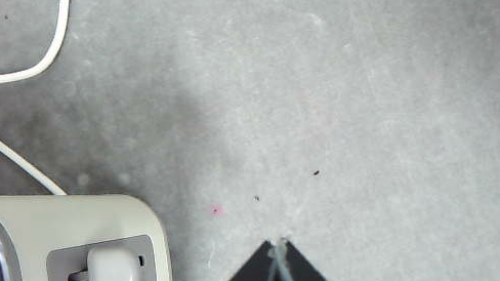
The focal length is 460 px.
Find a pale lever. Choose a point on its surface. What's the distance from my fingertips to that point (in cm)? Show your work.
Where the fingertips would meet: pixel (284, 249), depth ≈ 13.4 cm
Pale lever: pixel (114, 273), depth ≈ 25.4 cm
Forward = object depth − fingertip depth = 25.4 − 13.4 = 12.0 cm
Right of the fingertips ≈ -9.3 cm
Down from the fingertips ≈ 3.6 cm
Straight-line distance = √(forward² + right² + down²) = √(12.0² + (-9.3)² + 3.6²) = 15.6 cm
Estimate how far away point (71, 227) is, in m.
0.264
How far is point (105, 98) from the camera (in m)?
0.406
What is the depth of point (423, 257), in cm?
34.4
